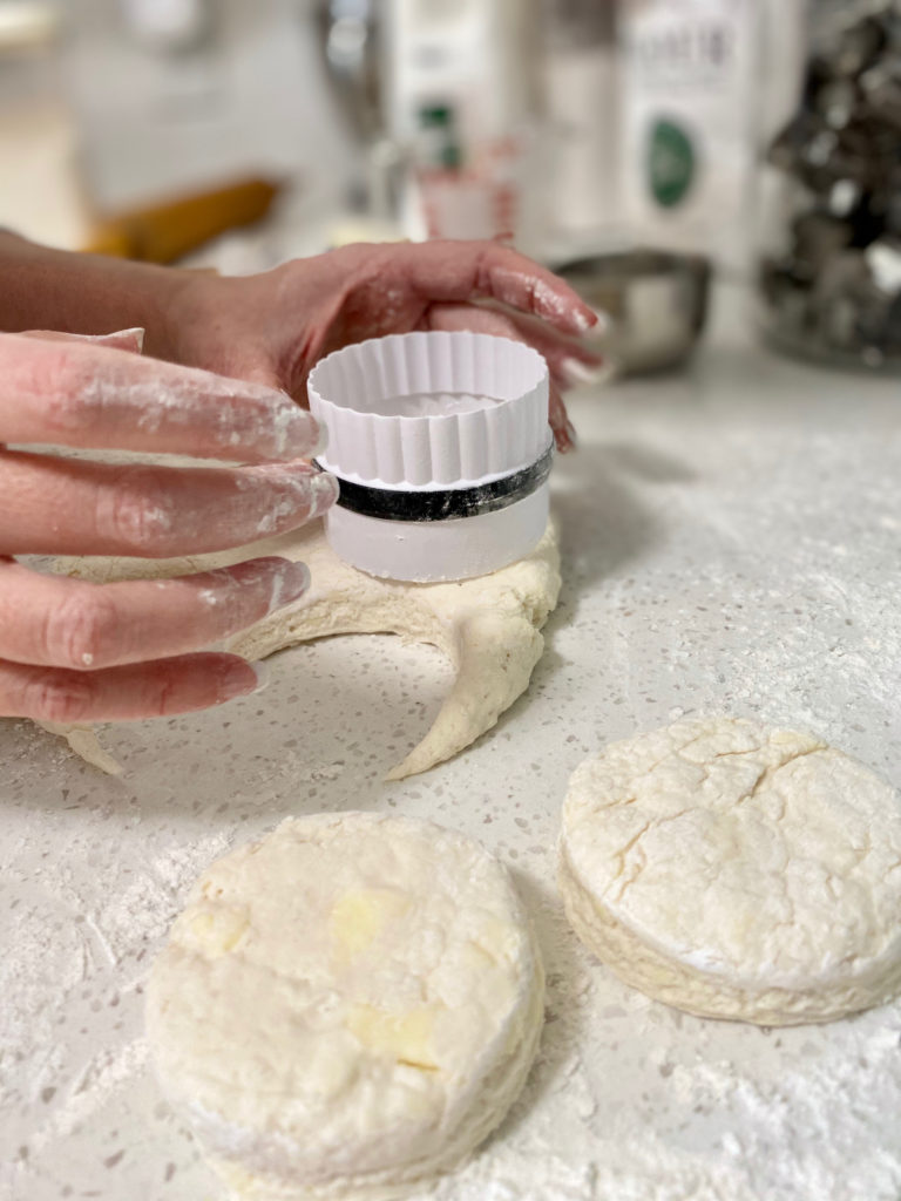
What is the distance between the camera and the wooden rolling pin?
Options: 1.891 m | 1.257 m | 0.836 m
0.836 m
